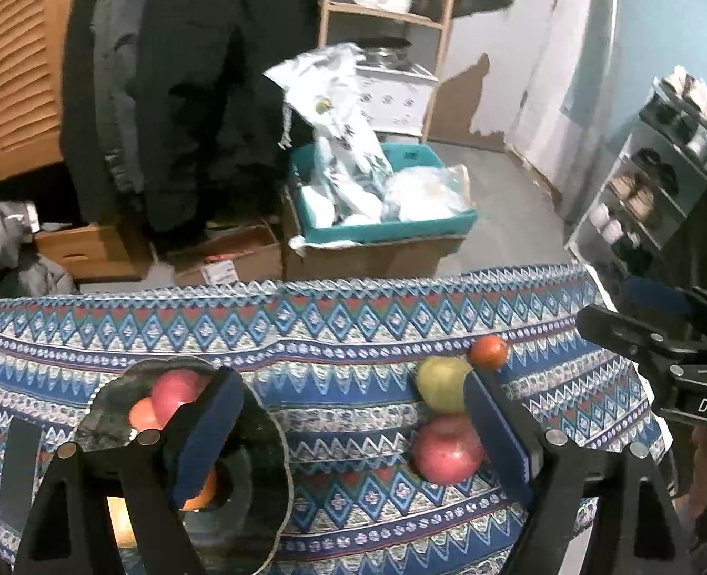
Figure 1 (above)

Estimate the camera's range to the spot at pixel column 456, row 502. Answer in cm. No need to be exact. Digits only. 28
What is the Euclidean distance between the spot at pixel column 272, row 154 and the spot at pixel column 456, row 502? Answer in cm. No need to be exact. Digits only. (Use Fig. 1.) 61
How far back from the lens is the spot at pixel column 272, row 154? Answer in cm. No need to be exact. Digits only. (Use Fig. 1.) 56
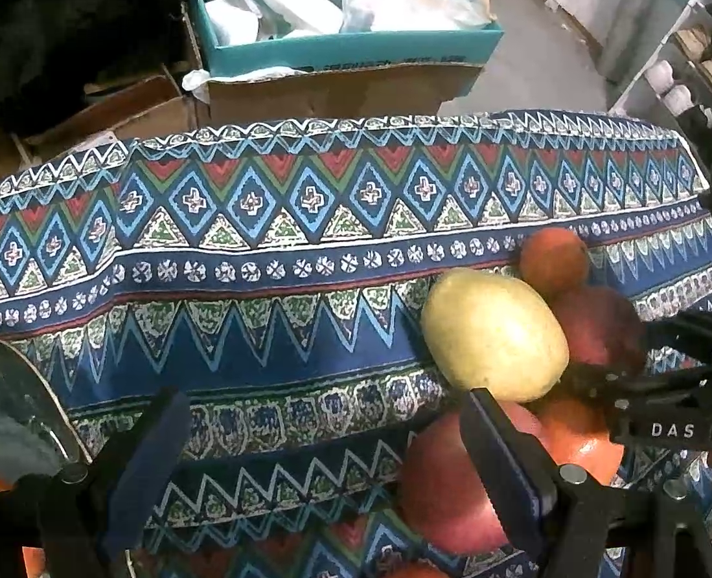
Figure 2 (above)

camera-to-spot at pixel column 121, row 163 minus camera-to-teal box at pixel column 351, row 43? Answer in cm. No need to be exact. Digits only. -13
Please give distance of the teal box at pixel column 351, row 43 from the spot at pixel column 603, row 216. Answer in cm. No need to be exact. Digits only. 28
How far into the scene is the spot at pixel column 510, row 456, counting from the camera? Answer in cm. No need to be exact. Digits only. 8
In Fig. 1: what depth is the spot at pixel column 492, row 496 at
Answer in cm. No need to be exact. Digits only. 28
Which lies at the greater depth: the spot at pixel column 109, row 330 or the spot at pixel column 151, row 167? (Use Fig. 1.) spot at pixel column 151, row 167
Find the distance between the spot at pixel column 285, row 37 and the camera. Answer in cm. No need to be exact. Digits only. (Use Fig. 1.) 44
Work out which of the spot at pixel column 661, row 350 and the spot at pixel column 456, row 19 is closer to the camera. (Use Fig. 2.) spot at pixel column 661, row 350
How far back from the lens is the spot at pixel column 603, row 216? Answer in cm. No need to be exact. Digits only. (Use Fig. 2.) 29
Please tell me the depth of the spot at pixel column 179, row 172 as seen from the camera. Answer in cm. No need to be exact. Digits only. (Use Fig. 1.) 47
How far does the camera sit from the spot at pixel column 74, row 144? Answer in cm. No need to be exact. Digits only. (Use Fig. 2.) 51
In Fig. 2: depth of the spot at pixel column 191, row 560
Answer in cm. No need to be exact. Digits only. 13
